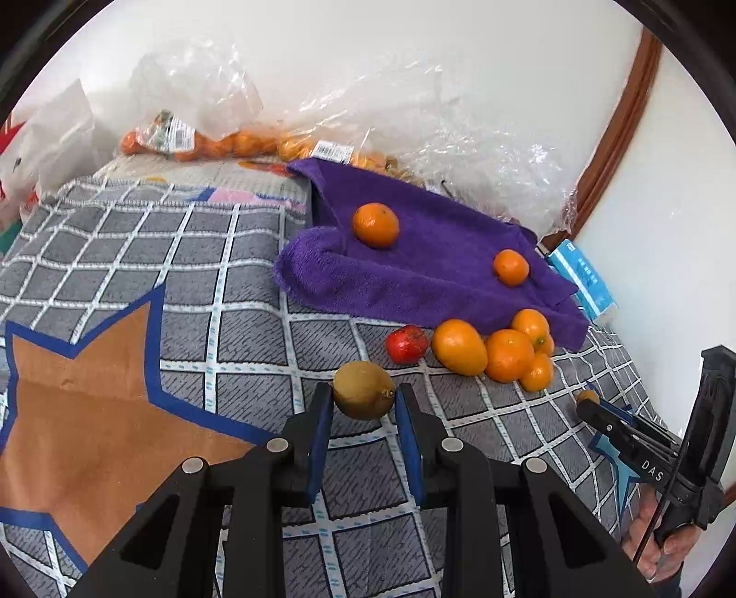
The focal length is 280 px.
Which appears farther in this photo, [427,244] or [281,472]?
[427,244]

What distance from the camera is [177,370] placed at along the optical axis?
0.11 m

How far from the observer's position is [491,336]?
19.1 cm

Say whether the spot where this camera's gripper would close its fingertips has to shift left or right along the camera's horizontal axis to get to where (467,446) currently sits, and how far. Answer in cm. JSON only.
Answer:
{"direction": "right", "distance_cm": 3.1}

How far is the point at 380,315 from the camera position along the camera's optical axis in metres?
0.18

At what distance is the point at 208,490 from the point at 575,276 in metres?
0.55

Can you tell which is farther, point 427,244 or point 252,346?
point 427,244

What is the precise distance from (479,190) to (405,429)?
16.47 inches

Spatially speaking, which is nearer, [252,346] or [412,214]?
[252,346]

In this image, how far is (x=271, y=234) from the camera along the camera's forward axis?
0.659ft

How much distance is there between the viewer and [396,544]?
0.295ft

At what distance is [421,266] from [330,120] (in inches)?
10.52

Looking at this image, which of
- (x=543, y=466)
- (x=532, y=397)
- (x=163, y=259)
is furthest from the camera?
(x=532, y=397)

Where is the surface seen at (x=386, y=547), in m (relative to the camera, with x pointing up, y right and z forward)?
(-0.093, 0.009, 0.088)

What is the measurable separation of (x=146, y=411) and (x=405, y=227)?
0.29 metres

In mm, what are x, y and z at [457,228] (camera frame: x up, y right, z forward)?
(127, 130, 361)

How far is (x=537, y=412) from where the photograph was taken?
0.596ft

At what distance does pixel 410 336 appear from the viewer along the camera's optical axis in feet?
0.53

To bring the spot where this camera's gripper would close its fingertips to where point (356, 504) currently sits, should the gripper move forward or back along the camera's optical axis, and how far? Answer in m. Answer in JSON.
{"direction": "back", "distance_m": 0.031}

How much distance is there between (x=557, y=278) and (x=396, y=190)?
0.798ft

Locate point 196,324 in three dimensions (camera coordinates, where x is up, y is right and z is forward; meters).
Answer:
(-0.002, -0.088, 0.130)

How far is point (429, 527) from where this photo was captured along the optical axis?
9.9 cm

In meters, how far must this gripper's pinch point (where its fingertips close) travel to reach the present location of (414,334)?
0.05

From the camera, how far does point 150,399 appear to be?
0.10 meters

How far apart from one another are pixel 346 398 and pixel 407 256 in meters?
0.18

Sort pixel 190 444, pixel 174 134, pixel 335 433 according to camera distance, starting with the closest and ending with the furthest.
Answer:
pixel 190 444 → pixel 335 433 → pixel 174 134

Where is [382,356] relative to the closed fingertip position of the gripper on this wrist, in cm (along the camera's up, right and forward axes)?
(1.3, 1.2, 3.6)
